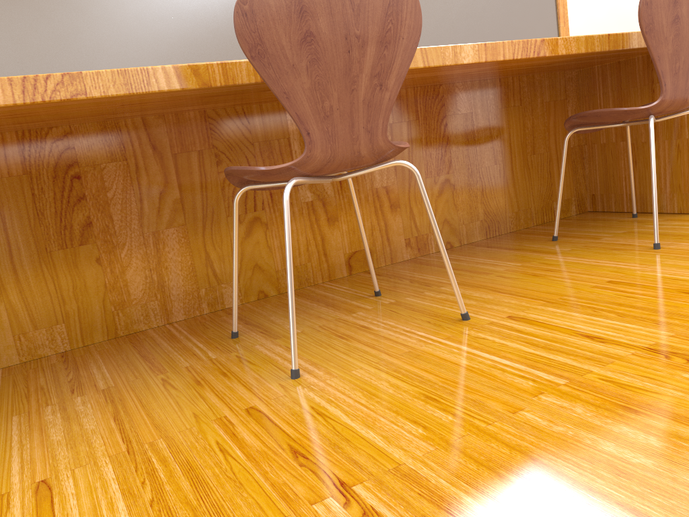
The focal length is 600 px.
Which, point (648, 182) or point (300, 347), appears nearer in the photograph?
point (300, 347)

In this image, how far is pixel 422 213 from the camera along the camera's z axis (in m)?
2.02

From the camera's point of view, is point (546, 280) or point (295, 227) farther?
point (295, 227)

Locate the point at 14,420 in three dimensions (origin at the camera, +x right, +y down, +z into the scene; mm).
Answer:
(-613, 301, 1109)

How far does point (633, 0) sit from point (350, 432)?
9.30ft

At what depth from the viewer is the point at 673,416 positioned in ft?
2.52

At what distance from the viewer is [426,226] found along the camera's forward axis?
203cm

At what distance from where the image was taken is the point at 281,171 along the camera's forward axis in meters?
1.12

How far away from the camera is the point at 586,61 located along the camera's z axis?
6.52 feet

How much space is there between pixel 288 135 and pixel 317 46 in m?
0.71

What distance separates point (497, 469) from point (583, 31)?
118 inches

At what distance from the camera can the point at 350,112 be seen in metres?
1.14

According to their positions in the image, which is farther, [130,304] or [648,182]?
[648,182]

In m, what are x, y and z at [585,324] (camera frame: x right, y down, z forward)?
(0.46, 0.13, 1.15)

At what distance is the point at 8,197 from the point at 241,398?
2.74 feet

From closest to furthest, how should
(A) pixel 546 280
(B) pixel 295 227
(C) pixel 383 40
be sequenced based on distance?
(C) pixel 383 40
(A) pixel 546 280
(B) pixel 295 227

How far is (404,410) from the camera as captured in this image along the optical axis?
0.90 m

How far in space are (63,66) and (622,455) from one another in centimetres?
150

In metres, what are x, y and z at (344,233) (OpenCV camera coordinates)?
(0.00, -0.08, 1.88)

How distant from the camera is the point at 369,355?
1.16 m

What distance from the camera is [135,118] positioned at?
156 cm

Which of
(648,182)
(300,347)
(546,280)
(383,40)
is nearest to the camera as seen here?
(383,40)

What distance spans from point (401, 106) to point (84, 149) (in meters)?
0.97
